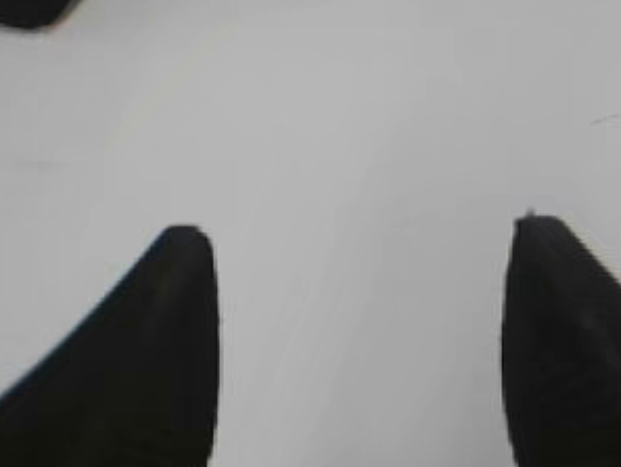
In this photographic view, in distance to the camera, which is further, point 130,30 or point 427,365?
point 130,30

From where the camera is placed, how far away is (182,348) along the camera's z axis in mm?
100

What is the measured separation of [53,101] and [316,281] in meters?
0.122

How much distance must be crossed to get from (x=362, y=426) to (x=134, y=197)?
11.3 cm

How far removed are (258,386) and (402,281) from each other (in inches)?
2.35

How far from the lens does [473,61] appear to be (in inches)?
15.55

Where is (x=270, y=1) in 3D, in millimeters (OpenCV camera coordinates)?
(-16, -93, 408)

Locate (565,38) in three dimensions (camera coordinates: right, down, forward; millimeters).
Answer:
(102, -77, 400)

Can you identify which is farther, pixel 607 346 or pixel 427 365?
pixel 427 365

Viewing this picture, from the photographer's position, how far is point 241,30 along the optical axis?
0.401 meters

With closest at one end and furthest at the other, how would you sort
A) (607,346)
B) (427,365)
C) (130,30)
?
(607,346) < (427,365) < (130,30)

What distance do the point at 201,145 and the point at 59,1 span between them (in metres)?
0.080

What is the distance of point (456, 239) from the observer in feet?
1.193

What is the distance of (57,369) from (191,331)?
17 mm

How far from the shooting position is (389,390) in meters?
0.342

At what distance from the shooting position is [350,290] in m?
0.355

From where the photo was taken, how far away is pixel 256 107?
15.22 inches

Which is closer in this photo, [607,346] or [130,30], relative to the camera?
[607,346]

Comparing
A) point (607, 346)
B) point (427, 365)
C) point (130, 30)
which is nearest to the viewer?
point (607, 346)

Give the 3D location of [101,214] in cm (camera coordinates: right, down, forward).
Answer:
(-7.3, -0.7, 36.8)

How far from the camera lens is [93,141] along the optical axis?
380mm

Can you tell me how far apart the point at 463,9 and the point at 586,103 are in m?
0.063

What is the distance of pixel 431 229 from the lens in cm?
36.5
